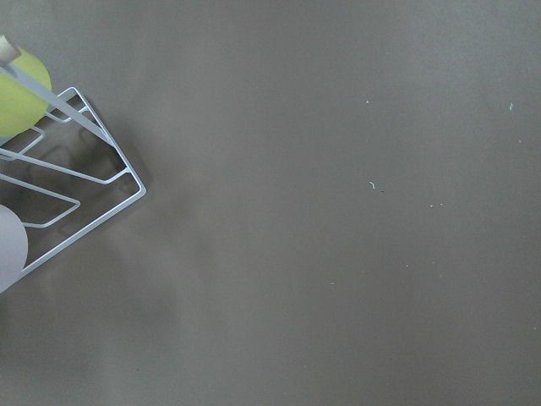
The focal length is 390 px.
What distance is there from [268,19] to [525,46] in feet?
0.90

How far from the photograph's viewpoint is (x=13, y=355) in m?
0.37

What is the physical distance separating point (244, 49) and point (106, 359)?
1.108ft

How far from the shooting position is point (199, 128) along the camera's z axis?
40.3 centimetres

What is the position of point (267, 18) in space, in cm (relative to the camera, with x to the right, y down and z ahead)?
(-0.4, -20.0, 42.0)

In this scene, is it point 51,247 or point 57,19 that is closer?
point 51,247

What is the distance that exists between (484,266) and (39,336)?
433 mm

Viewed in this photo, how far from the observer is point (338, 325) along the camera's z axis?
0.37 meters

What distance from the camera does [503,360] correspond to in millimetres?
367

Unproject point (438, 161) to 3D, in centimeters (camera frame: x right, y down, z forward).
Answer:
(16.8, -4.4, 39.6)

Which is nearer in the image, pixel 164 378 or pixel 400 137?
pixel 164 378

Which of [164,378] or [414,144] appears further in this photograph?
[414,144]

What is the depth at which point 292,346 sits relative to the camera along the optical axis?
371 millimetres

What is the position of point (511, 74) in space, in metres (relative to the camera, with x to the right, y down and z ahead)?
(0.251, -0.136, 0.408)

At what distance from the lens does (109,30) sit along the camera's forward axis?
1.377 ft

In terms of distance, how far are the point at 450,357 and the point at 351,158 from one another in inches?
8.30

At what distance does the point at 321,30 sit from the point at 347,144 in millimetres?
128

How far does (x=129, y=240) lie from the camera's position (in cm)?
38.7

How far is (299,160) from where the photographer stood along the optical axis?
1.303 ft

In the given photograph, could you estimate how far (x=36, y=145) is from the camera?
1.310ft

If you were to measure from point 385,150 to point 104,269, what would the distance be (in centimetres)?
30.3
